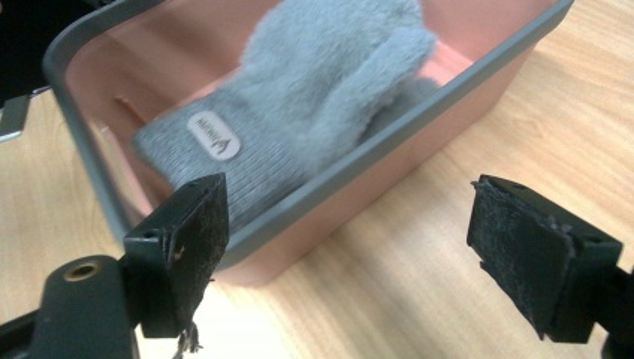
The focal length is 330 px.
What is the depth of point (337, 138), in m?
0.18
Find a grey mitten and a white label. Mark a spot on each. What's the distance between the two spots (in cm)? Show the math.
Grey mitten: at (335, 51), depth ≈ 18.6 cm
White label: at (210, 130), depth ≈ 16.9 cm
Difference in the image plane ≈ 8.2 cm
Depth difference = 18.6 - 16.9 = 1.7 cm
Distance = sqrt(difference in the image plane^2 + depth difference^2) = sqrt(8.2^2 + 1.7^2) = 8.4 cm
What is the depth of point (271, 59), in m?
0.19
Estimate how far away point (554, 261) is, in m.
0.07
